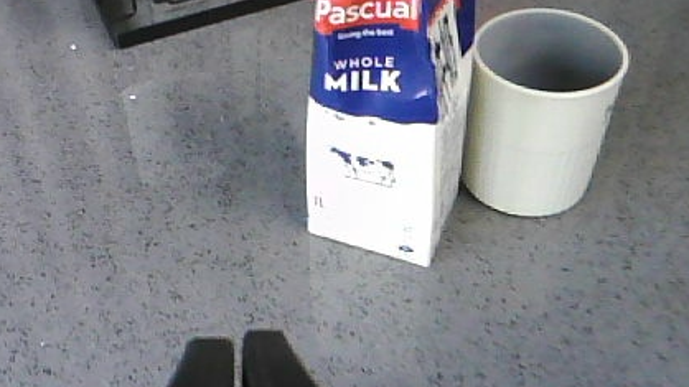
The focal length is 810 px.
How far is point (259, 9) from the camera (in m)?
0.679
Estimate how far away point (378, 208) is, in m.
0.454
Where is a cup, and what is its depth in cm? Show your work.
Position in the image: (548, 65)
Endpoints: (500, 209), (565, 12)
Span in the image = √((565 − 500)² + (209 − 12)²) = 207 px
Real span ≈ 12.1 cm
Depth = focal length × real span ÷ span in the image = 810 × 12.1 ÷ 207 = 47.3 cm
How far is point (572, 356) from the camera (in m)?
0.423
